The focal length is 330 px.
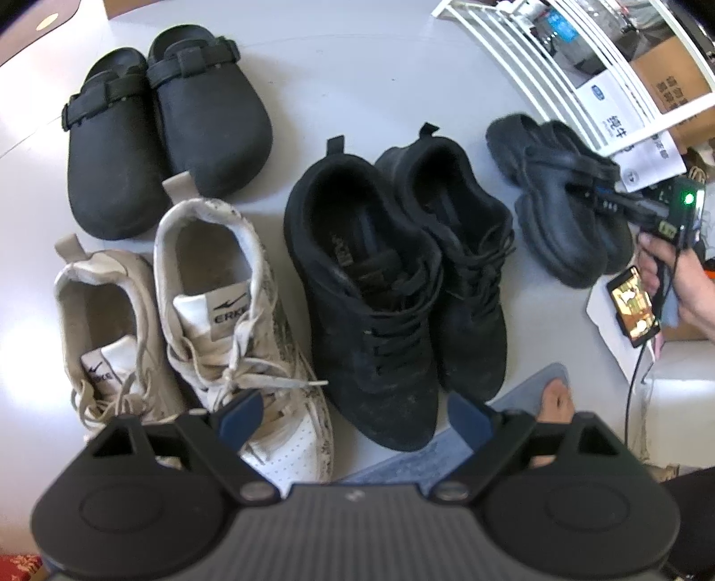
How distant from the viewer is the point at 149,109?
24.7 centimetres

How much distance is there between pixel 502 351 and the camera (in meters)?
0.34

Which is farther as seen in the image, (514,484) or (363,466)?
(363,466)

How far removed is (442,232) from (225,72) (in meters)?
0.28

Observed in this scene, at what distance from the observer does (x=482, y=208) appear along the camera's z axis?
30.8 cm

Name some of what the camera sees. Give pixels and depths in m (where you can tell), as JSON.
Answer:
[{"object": "grey slipper", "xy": [514, 402]}, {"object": "phone", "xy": [635, 309], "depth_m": 0.471}, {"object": "cardboard box", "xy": [670, 76]}]

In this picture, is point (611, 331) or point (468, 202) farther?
point (611, 331)

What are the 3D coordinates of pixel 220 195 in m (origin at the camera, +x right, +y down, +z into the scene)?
(-0.133, -0.117, 0.287)

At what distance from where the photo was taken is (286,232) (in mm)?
306

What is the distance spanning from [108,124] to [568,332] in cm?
66.6

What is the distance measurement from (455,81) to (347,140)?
26.1 centimetres

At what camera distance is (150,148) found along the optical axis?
0.806 feet

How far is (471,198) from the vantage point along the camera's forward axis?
1.038ft

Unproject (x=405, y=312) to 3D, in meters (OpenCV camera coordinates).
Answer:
(0.036, -0.002, 0.242)

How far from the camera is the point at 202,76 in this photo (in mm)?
239

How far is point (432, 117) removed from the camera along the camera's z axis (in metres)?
0.41

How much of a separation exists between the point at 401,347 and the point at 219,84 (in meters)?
0.32

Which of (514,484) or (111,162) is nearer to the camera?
(514,484)
